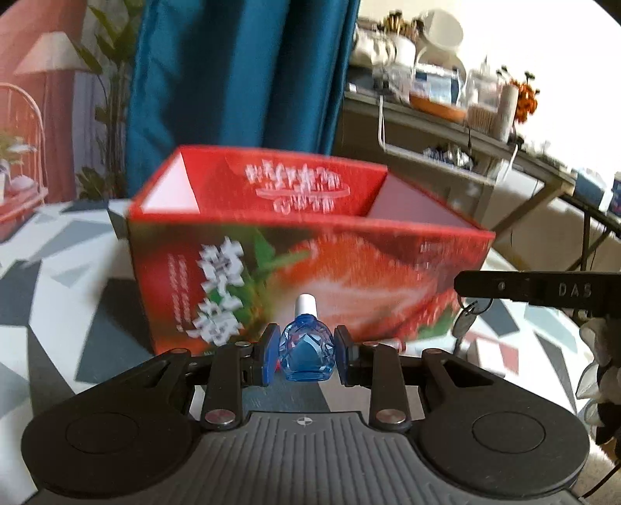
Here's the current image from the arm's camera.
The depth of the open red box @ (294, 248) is 7 inches.
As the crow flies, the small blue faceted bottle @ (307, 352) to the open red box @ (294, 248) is 3 inches.
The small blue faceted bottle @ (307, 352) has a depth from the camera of 5 inches.
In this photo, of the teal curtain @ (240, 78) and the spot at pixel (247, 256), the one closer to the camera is the spot at pixel (247, 256).
